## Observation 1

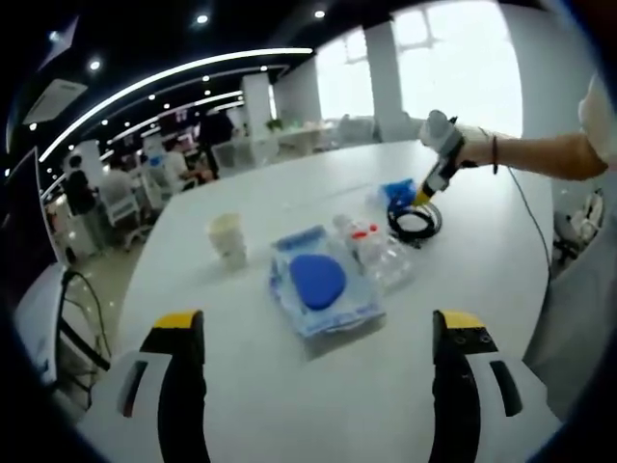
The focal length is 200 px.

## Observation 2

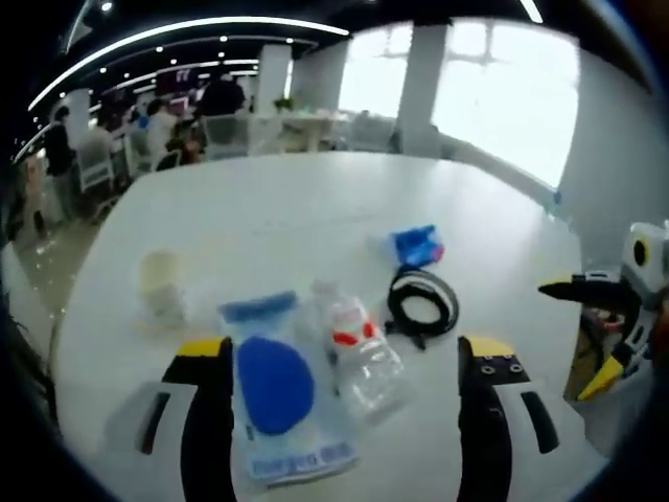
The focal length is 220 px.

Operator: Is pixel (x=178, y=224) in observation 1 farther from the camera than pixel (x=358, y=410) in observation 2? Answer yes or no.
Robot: Yes.
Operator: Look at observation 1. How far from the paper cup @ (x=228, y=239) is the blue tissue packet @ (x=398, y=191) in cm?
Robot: 41.3 centimeters.
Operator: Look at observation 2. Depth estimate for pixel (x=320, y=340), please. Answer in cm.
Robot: 24.3 centimeters.
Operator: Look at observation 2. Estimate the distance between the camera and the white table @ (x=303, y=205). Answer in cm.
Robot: 50.7 centimeters.
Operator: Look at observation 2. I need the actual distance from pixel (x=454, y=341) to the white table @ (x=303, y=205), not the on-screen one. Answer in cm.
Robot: 41.6 centimeters.
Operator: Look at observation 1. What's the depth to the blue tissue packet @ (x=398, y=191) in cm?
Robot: 49.1 centimeters.
